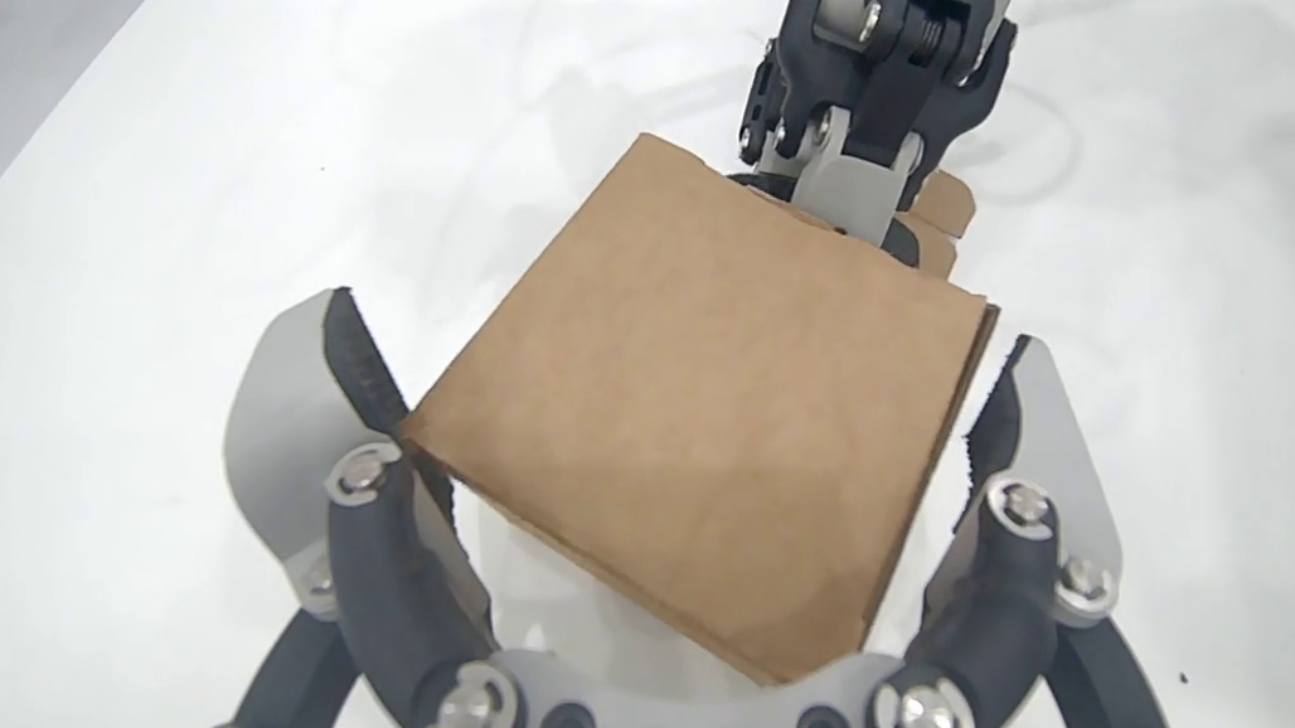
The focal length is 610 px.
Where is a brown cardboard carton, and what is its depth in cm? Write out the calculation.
Location: (712, 394)
Edges: (530, 269), (911, 517)
Apparent size = sqrt((911 - 530)^2 + (517 - 269)^2) = 455 px
Real size: about 8.1 cm
Depth = focal length * real size / apparent size = 610 * 8.1 / 455 = 10.9 cm
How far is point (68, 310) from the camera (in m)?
0.192
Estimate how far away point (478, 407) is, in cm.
10.1
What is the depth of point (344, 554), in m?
0.073
